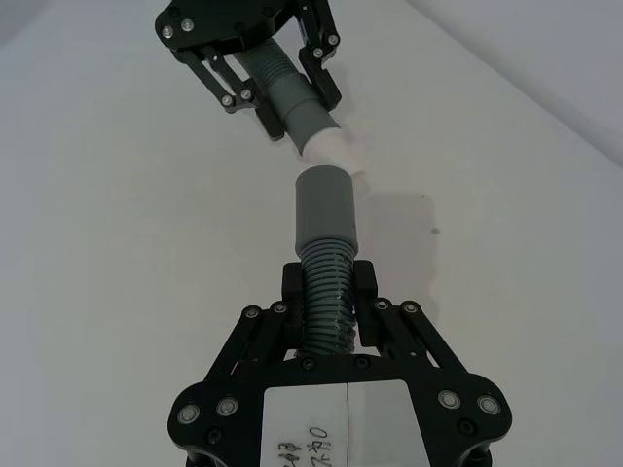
**Question:** Now determine: the spot at pixel x=473, y=411 or the ribbed hose located at x=327, y=292, which is farther from the camera?
**Answer:** The more distant is the ribbed hose located at x=327, y=292.

**Question:** Find the depth of the spot at pixel x=183, y=411.
**Answer:** Roughly 0.105 m from the viewpoint.

**Question:** Say whether the spot at pixel x=454, y=104 is located less than 0.4 m from the camera that shot this.
**Answer:** Yes.

**Question:** What's the camera depth reading for the spot at pixel x=553, y=361?
**Answer:** It's about 0.194 m away.

**Question:** Which one is more distant from the lens: the spot at pixel x=547, y=244 or the spot at pixel x=309, y=40?
**Answer:** That's the spot at pixel x=547, y=244.

**Question:** Please determine how far apart the spot at pixel x=553, y=361 and the ribbed hose located at x=327, y=292 are.
**Answer:** roughly 0.129 m

**Question:** Compute the norm of the vector from the spot at pixel x=473, y=411 to the spot at pixel x=143, y=240.
**Answer:** ~0.210 m

